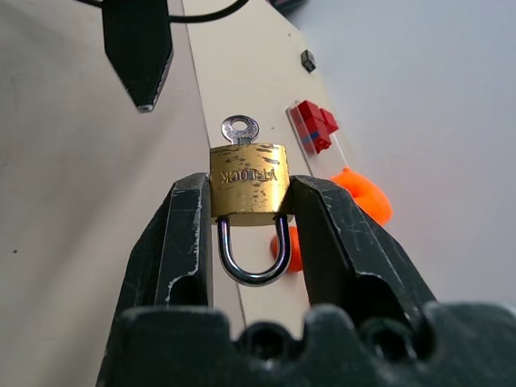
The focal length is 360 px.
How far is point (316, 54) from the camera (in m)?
0.780
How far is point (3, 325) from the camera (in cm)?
16.0
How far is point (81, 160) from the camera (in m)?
0.233
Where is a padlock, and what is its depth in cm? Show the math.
Position in the image: (249, 173)
Opposite edges: (248, 117), (251, 285)
Apparent size = √((251 - 248)² + (285 - 117)²) = 168 px
Actual size ≈ 5.4 cm
Distance = focal length × actual size / apparent size = 360 × 5.4 / 168 = 11.6 cm
